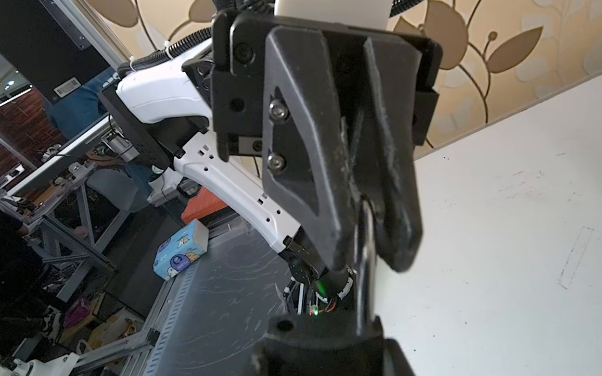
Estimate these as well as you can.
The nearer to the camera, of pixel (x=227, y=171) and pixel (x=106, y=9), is pixel (x=227, y=171).
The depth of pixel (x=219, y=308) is 28.2 inches.
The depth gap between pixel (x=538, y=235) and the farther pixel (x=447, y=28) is 6.7 inches.
